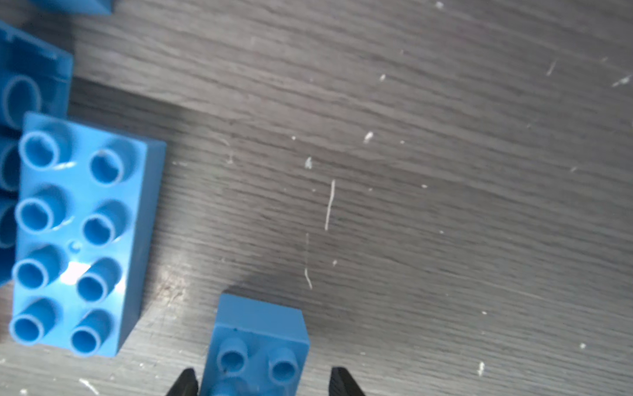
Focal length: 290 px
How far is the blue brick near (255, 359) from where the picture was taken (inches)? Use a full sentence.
The blue brick near (255, 359) appears at a camera distance of 3.4 in.
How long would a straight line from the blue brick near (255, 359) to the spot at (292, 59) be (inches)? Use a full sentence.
distance from the blue brick near (255, 359) to the spot at (292, 59) is roughly 3.5 in
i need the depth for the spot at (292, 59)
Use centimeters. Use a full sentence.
Looking through the camera, the spot at (292, 59) is about 9.4 cm away.
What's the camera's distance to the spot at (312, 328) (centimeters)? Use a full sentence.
The distance between the lens and the spot at (312, 328) is 11.3 cm.
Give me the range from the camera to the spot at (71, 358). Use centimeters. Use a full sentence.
The camera sees the spot at (71, 358) at a depth of 9.5 cm.
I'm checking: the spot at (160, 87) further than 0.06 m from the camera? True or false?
True.
